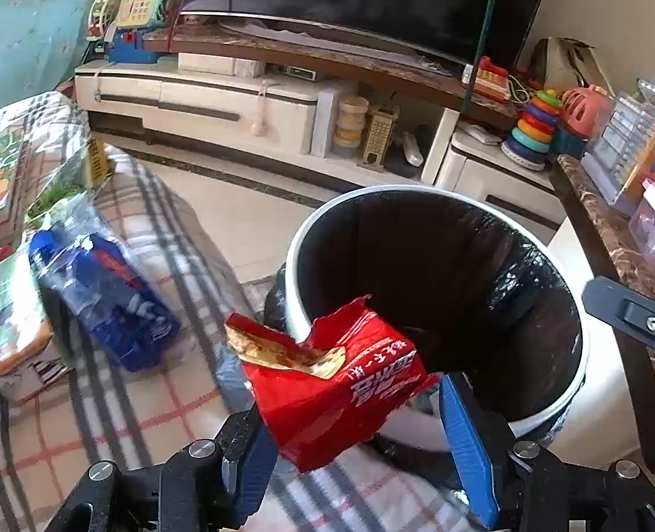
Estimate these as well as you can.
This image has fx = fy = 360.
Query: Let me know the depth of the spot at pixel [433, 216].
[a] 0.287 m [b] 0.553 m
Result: a
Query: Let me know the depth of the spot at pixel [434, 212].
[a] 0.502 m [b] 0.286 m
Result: b
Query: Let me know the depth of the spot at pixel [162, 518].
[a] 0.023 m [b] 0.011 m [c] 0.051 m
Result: c
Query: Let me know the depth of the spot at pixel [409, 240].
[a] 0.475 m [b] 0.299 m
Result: b
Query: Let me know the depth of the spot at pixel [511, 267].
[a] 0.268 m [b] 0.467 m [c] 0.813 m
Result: a
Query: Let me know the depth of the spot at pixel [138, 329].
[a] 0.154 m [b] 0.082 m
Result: a
